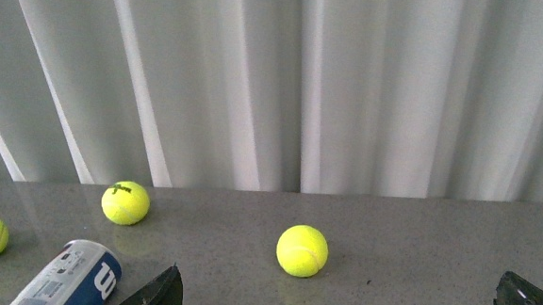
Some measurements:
Prompt: Report the distance the can at column 57, row 304 lies ahead of the fingertips along the gripper's heading. Use centimeters. Round it.
Response: 19

Prompt: How far sideways must you move the gripper to be aligned with the can at column 57, row 304? Use centimeters. Round it.
Response: 25 to the left

Prompt: Determine the vertical component, in the gripper camera image, of the can at column 57, row 304's offset from the gripper's pointing line. Use centimeters. Round it.
Response: 21 down

